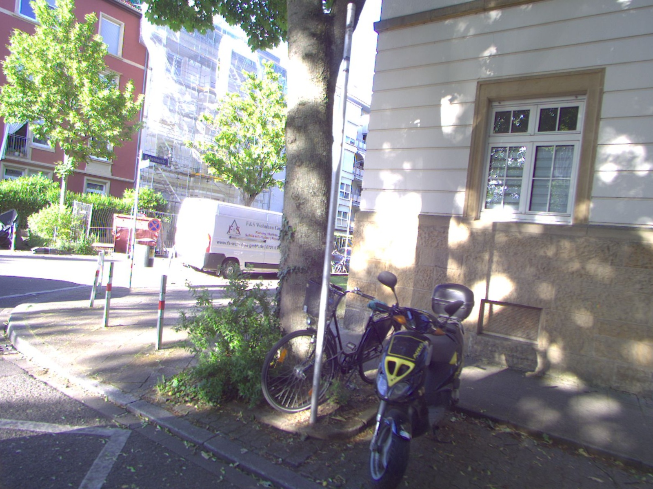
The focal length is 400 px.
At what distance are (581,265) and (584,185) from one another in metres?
1.00

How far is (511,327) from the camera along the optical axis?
18.9 ft

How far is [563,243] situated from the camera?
5.28m

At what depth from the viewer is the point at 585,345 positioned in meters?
5.09

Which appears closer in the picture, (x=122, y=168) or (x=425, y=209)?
(x=425, y=209)

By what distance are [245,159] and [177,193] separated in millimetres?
9499

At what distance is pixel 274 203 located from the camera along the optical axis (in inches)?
1448

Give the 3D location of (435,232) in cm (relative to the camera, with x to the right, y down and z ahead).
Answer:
(168, -17, 621)

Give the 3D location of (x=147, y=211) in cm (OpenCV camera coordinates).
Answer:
(-963, -170, 2180)

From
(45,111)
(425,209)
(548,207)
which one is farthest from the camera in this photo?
(45,111)

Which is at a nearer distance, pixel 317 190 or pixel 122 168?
pixel 317 190

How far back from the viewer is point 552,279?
5.34 m

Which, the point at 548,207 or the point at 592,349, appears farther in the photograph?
the point at 548,207

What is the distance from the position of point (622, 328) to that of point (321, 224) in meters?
4.00

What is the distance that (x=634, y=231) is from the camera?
16.1 feet

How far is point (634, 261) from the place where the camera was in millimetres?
4858

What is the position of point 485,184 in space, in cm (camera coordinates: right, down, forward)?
(243, -88, 613)

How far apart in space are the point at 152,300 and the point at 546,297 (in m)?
6.99

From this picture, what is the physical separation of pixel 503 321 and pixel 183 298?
6.20m

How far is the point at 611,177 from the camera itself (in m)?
5.11

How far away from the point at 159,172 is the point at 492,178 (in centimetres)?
2699

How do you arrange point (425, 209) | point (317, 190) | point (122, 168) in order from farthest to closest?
1. point (122, 168)
2. point (425, 209)
3. point (317, 190)

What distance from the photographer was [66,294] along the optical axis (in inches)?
321
